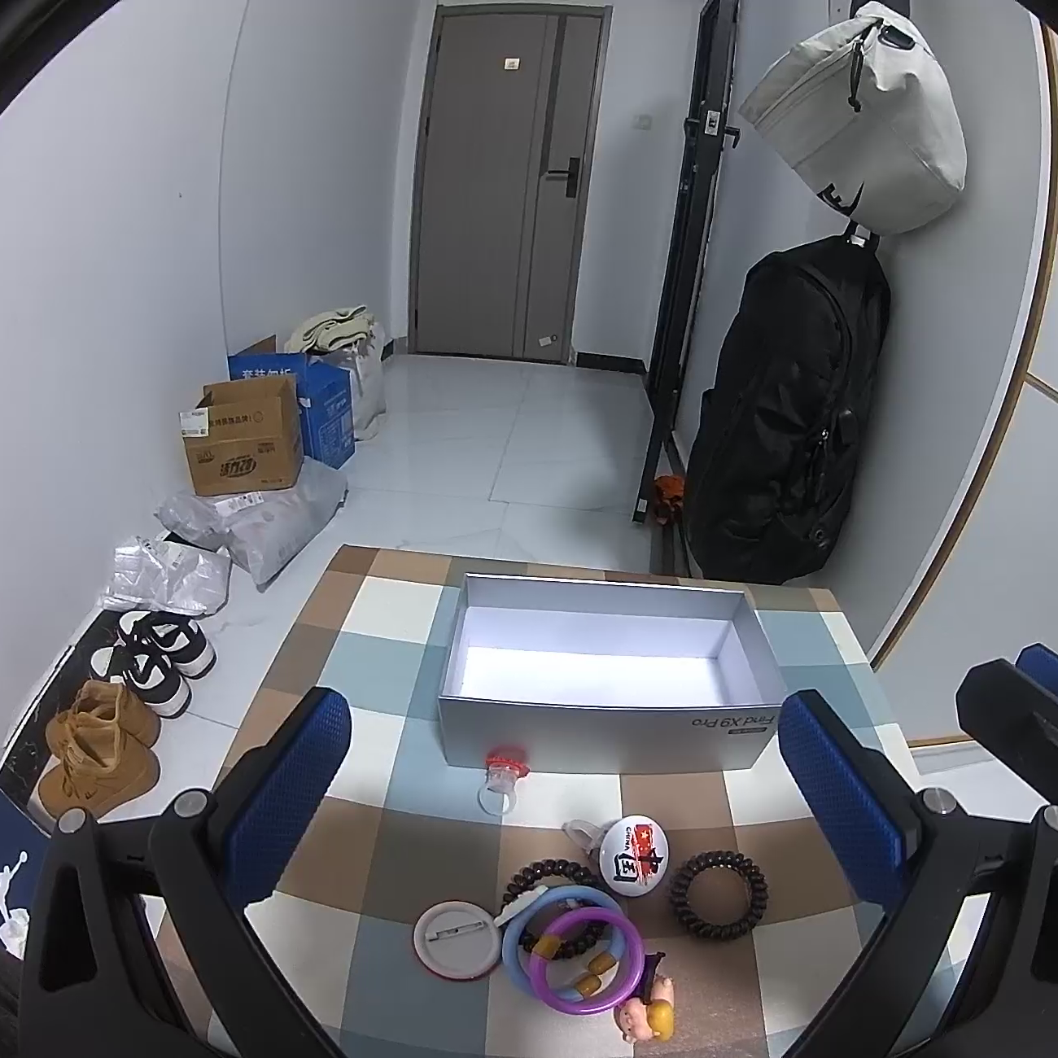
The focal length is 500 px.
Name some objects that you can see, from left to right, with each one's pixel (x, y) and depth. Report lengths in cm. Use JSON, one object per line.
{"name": "white bag", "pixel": [155, 574], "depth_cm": 75.8}
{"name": "black white sneaker", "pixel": [181, 638], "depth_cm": 68.2}
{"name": "brown cardboard box", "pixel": [243, 435], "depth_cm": 90.4}
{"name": "white bag", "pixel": [262, 531], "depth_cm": 90.2}
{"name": "white bag", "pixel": [352, 340], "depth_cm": 125.5}
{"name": "round pin badge", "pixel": [456, 940], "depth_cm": 17.5}
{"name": "light blue ring", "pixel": [512, 955], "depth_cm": 16.3}
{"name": "black beaded bracelet", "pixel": [529, 877], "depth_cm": 20.3}
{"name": "silver gray box", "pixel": [549, 675], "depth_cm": 31.7}
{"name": "purple ring", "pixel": [627, 981], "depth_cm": 15.6}
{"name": "round pin badge", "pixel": [633, 852], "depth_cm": 20.9}
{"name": "black beaded bracelet", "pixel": [744, 866], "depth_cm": 21.1}
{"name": "black backpack", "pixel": [771, 469], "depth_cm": 51.7}

